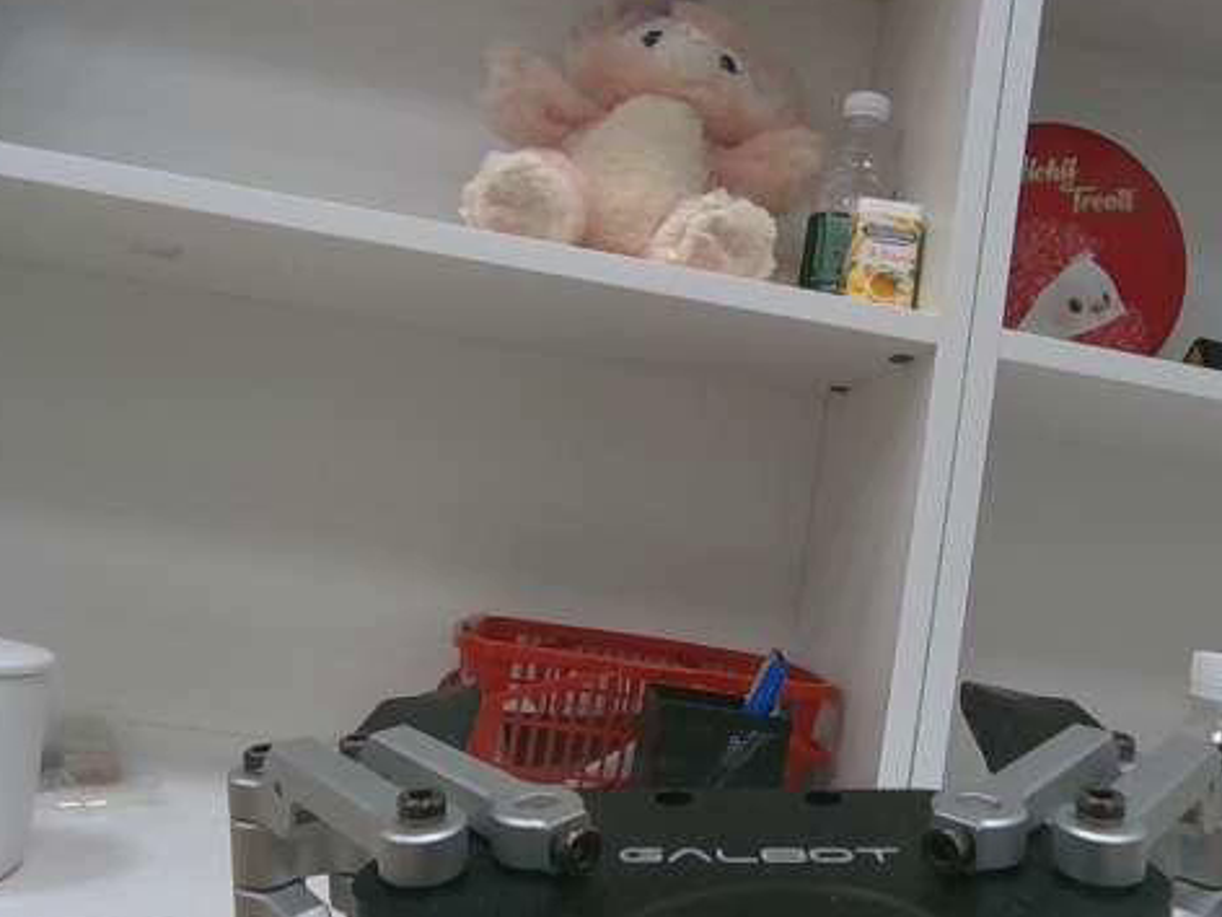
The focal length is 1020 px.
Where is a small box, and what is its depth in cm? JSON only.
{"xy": [889, 229], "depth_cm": 63.8}
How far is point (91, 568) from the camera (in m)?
0.750
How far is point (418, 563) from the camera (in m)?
0.778
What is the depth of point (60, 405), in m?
0.754
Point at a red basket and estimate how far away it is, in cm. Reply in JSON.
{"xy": [563, 687], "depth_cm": 60.1}
